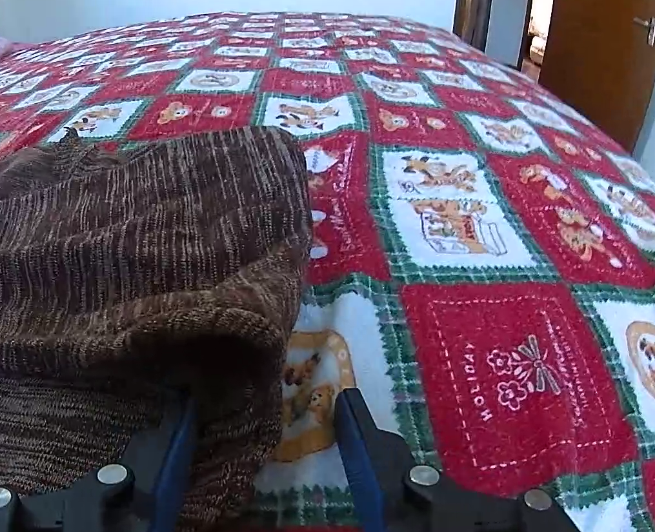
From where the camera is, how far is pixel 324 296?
0.165 metres

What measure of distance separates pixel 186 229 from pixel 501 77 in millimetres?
607

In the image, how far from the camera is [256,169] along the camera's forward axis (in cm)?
19.0

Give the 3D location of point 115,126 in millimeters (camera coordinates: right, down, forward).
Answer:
(-185, -130, 302)

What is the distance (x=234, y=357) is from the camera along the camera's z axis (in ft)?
0.371

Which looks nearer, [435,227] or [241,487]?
[241,487]

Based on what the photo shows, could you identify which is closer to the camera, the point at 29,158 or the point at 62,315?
the point at 62,315

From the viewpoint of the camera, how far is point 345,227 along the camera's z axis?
20.3 centimetres

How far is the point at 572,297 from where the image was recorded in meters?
0.180

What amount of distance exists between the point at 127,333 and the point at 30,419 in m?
0.048

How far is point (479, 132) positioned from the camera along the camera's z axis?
1.110 feet

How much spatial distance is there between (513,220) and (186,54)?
52.2cm

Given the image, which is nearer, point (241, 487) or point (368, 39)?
point (241, 487)

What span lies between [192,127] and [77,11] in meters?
1.874

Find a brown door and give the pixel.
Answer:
(609, 0)

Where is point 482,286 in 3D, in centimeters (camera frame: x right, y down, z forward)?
(7.5, 0.9, 18.0)

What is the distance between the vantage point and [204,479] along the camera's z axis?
0.093 metres

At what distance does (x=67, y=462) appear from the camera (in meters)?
0.089
